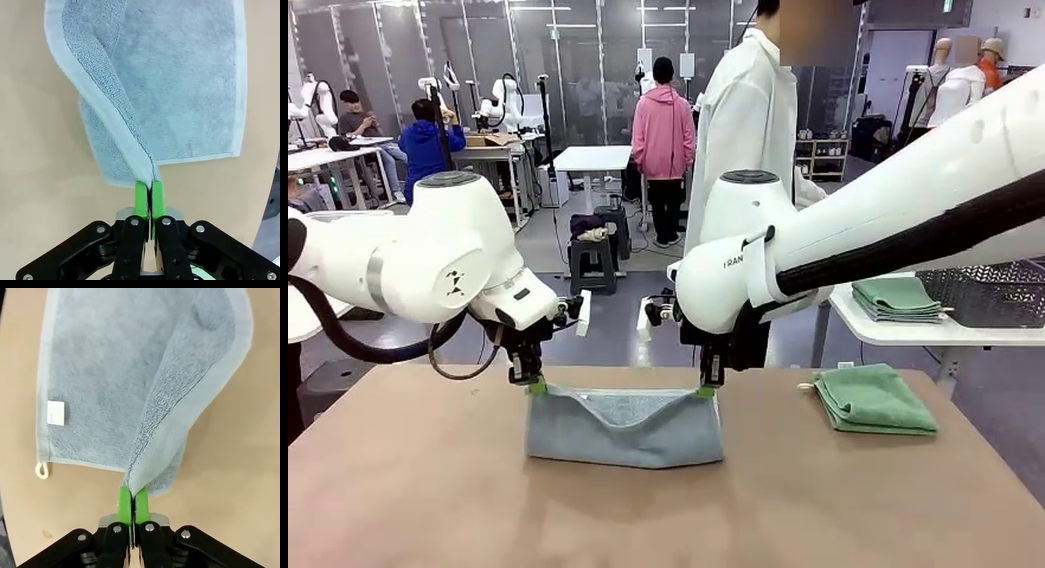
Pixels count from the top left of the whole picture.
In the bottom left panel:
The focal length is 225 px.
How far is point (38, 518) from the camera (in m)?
0.347
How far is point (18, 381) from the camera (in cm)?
29.2
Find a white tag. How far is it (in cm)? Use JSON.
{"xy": [57, 412], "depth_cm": 28.6}
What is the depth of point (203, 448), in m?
0.261
